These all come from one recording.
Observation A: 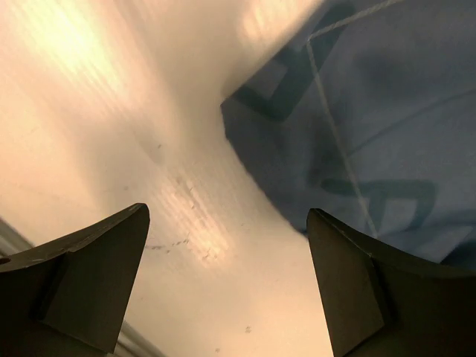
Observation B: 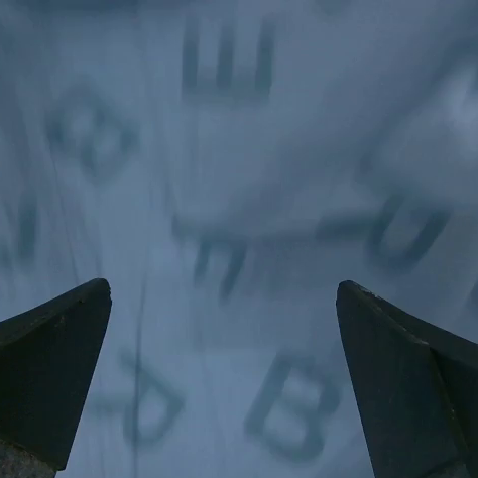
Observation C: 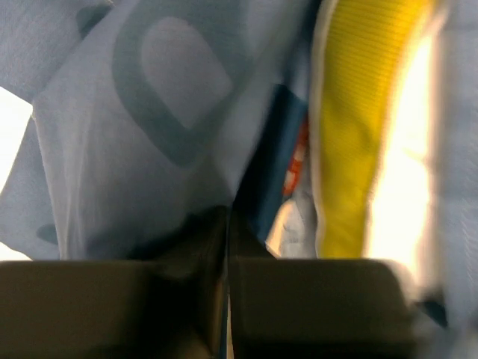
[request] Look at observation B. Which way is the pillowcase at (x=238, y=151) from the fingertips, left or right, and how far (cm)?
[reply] right 0.6 cm
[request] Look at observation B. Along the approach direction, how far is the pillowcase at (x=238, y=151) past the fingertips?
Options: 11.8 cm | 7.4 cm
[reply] 11.8 cm
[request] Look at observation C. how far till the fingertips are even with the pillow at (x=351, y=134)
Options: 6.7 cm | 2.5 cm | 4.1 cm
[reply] 2.5 cm
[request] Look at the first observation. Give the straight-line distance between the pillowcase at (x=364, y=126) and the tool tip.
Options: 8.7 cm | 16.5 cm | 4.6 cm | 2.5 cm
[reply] 8.7 cm
